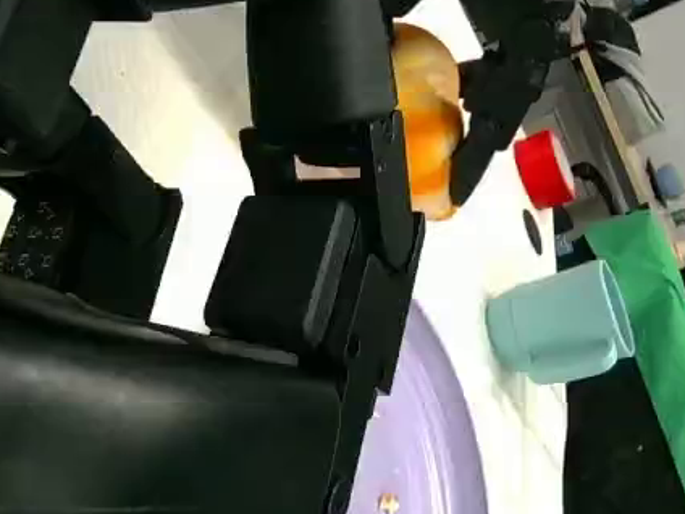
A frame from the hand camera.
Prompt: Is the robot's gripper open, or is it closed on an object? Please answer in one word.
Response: Closed

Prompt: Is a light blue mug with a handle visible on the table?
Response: Yes, it is visible.

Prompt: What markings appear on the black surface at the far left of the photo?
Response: Small, light arrow-like outlines

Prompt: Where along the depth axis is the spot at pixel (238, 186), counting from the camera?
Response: I'd say 24.8 cm.

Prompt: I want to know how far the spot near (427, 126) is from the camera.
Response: Depth: 22.6 cm.

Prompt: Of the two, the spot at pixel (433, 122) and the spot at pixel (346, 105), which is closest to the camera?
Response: The spot at pixel (346, 105) is the nearer one.

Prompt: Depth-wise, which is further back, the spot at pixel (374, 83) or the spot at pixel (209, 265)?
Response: The spot at pixel (209, 265), by depth.

